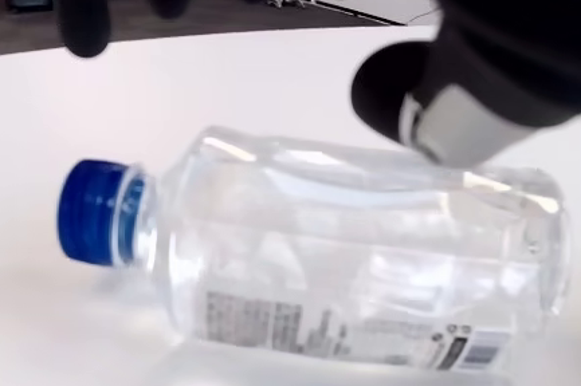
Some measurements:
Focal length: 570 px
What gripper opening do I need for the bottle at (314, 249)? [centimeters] 5.2 centimeters.
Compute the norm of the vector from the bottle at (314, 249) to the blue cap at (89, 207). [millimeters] 61 millimeters.
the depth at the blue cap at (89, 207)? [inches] 5.7 inches.
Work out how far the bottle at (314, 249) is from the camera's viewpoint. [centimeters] 12.3 centimeters.
